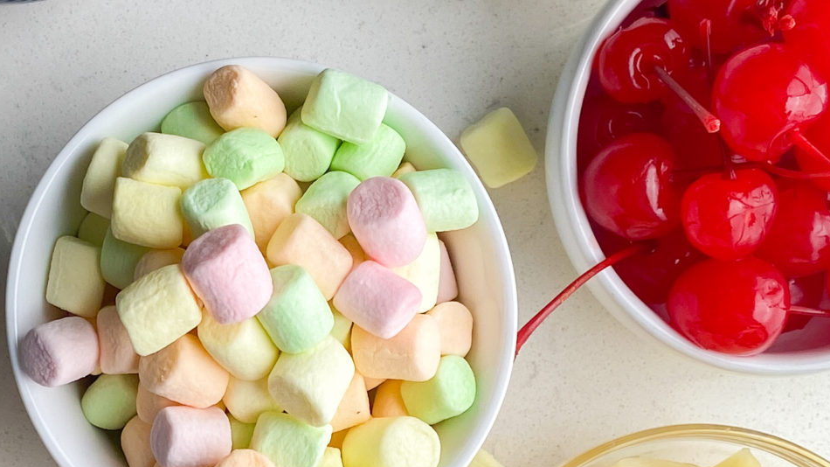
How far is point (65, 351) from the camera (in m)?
0.361
